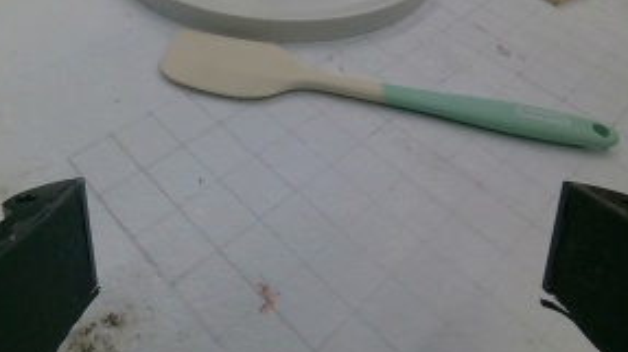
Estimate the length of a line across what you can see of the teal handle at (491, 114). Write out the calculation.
Real size ~ 10.3 cm
Opposite edges: (384, 93), (618, 139)
Apparent size = sqrt((618 - 384)**2 + (139 - 93)**2) = 238 px
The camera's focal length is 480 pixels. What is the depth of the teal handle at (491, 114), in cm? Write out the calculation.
Distance from the camera = focal length * real size / apparent size = 480 * 10.3 / 238 = 20.8 cm
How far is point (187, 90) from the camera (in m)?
0.216
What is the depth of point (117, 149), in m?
0.192
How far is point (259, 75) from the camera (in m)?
0.222
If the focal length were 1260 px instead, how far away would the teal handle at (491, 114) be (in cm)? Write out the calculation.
Distance from the camera = focal length * real size / apparent size = 1260 * 10.3 / 238 = 54.5 cm
